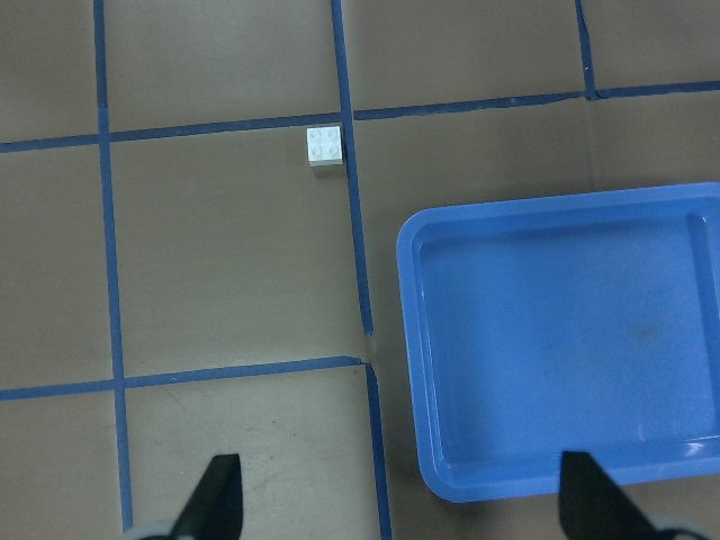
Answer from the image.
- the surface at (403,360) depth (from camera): 50.3 centimeters
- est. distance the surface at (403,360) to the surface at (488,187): 19.1 centimeters
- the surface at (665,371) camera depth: 50.5 centimeters
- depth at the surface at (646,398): 50.3 centimeters
